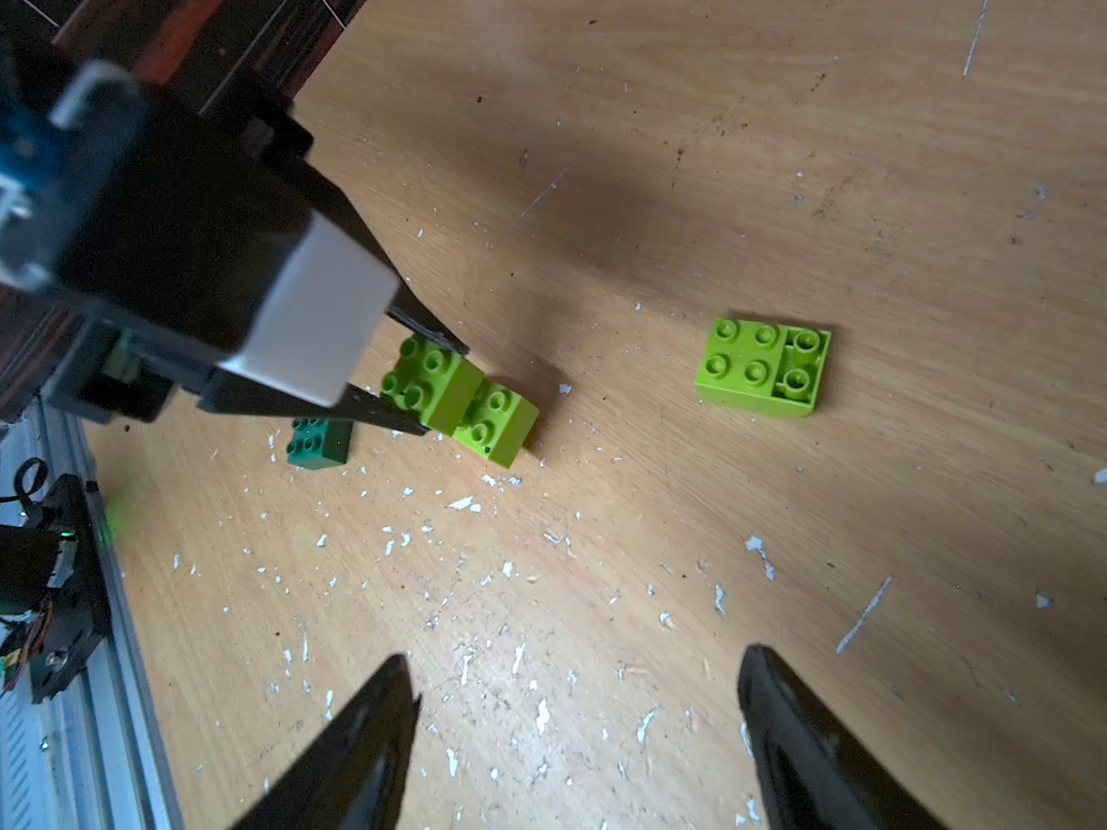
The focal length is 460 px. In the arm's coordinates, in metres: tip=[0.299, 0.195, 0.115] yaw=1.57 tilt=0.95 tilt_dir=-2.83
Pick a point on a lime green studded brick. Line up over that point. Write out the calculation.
Lime green studded brick: pixel (760, 373)
Where the gripper would land: (678, 657)
Gap right in the picture ≈ 0.047 m
Gap up in the picture ≈ 0.099 m
Picture right, in the arm's axes = (cos(yaw), sin(yaw)) = (cos(1.57), sin(1.57)) = (0.001, 1.000)
Picture up, in the arm's axes = (-sin(yaw), cos(yaw)) = (-1.000, 0.001)
Move = gap right * picture right + gap up * picture up = 0.047 * (0.001, 1.000) + 0.099 * (-1.000, 0.001) = (-0.099, 0.047) m
Target = tip + move = (0.299, 0.195) + (-0.099, 0.047) = (0.200, 0.242) m
Distance to move = sqrt((-0.099)^2 + 0.047^2) = 0.110 m
Lined up before the move (within 0.02 m)? 0.110 >= 0.02, so no
